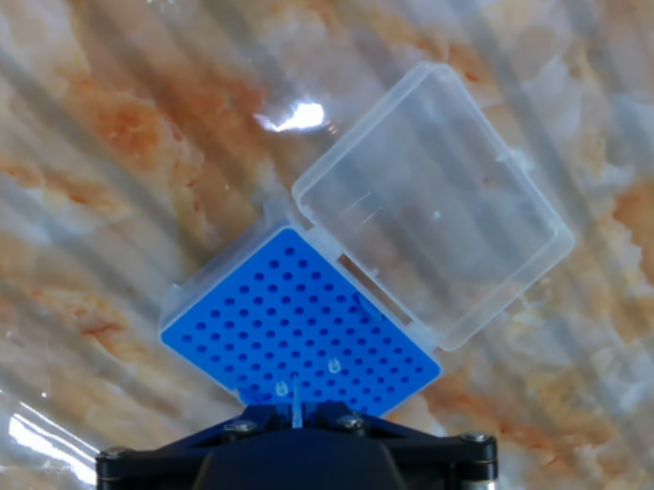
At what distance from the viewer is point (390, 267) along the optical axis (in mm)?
319

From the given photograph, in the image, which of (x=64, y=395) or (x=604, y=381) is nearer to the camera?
(x=64, y=395)

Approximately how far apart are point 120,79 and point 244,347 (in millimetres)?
130

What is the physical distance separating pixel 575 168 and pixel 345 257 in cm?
12.2

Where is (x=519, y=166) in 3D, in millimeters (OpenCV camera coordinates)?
(94, -38, 305)

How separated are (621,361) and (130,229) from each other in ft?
0.996

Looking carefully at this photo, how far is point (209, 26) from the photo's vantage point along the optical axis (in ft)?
0.813

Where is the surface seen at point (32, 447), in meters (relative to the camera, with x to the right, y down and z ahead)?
(-0.164, 0.113, 0.337)

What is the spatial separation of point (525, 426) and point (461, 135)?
0.212 metres

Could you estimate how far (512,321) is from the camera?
1.168 ft

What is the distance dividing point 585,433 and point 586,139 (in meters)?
0.214

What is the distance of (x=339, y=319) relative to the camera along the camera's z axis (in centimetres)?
28.9

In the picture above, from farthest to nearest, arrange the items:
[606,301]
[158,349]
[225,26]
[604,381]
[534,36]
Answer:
[604,381] → [606,301] → [158,349] → [534,36] → [225,26]

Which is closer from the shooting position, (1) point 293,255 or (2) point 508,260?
(1) point 293,255

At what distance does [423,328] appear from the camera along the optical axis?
317 mm

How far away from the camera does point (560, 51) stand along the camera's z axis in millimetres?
281

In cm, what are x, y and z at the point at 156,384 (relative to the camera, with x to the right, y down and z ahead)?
(-9.3, 7.6, 33.1)

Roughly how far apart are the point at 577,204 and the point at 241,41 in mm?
189

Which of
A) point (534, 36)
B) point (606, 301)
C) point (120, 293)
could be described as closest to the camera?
point (534, 36)

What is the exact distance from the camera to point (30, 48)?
0.783 ft

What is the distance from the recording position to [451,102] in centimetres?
28.3

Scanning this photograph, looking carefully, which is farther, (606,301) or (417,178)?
(606,301)

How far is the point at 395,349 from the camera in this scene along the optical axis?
0.999ft
